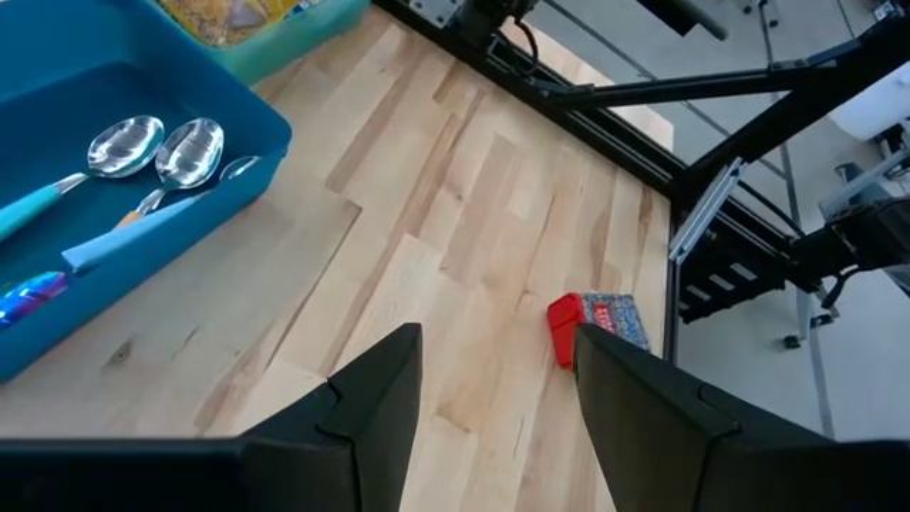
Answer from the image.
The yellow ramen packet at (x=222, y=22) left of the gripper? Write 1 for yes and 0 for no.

1

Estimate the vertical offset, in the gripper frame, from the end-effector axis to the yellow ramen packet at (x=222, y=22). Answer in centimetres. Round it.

up by 11 centimetres

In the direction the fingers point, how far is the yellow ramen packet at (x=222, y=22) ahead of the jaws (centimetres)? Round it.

~32 centimetres

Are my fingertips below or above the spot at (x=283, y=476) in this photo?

above

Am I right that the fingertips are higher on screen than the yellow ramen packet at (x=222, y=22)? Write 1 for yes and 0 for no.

0

